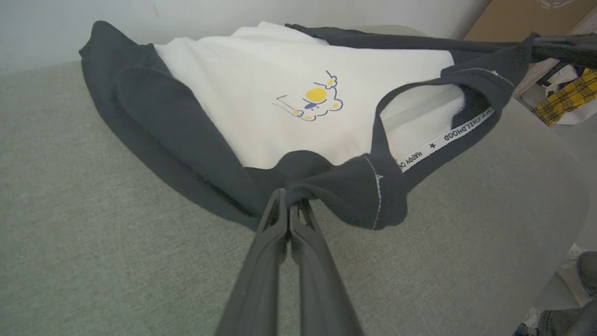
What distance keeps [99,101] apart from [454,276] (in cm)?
38.3

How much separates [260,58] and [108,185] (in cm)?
22.2

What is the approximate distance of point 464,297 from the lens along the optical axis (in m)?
0.18

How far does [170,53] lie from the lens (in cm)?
29.1

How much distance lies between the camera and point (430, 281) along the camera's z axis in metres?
0.19

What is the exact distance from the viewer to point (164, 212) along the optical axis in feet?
0.59

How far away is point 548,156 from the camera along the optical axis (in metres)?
0.33

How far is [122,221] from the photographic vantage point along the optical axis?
0.559 ft

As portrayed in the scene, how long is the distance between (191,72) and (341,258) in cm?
25.8

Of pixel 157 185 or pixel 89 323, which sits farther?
pixel 157 185

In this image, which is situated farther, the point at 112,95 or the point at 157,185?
the point at 112,95

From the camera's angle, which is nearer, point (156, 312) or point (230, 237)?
point (156, 312)

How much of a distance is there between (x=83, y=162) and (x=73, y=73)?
163 mm

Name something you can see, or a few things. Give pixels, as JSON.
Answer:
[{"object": "cardboard box", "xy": [512, 19]}, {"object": "garment", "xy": [261, 98]}]

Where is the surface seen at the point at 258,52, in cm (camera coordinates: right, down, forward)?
(-5.3, -14.4, 30.6)

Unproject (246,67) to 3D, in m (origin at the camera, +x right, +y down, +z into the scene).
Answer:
(-0.065, -0.118, 0.291)

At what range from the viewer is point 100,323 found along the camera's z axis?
0.13 metres

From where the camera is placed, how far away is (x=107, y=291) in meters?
0.14
